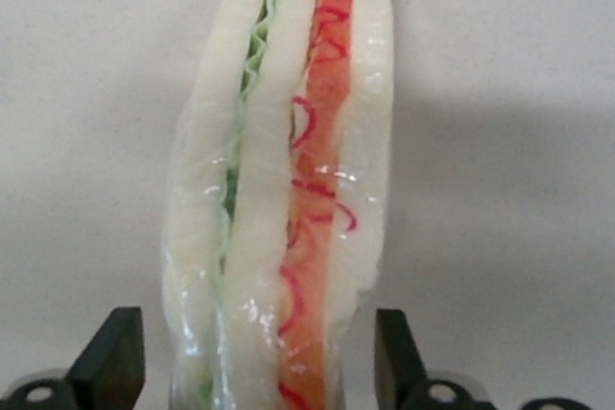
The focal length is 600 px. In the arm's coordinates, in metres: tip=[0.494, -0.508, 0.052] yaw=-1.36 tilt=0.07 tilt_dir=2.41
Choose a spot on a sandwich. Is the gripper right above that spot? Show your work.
Sandwich: at (278, 225)
Going straight down, the gripper lands at: (261, 332)
Gap right in the image ≈ 0.009 m
Gap up in the image ≈ 0.042 m
Image right, in the arm's axes = (cos(yaw), sin(yaw)) = (cos(-1.36), sin(-1.36)) = (0.209, -0.978)
Image up, in the arm's axes = (-sin(yaw), cos(yaw)) = (0.978, 0.209)
Move = gap right × image right + gap up × image up = 0.009 × (0.209, -0.978) + 0.042 × (0.978, 0.209) = (0.043, 0.000) m
Target = tip + move = (0.494, -0.508) + (0.043, 0.000) = (0.537, -0.508) m
Length of the move = √(0.043² + 0.000²) = 0.043 m
Lined up (within 0.02 m)? 0.043 ≥ 0.02, so no
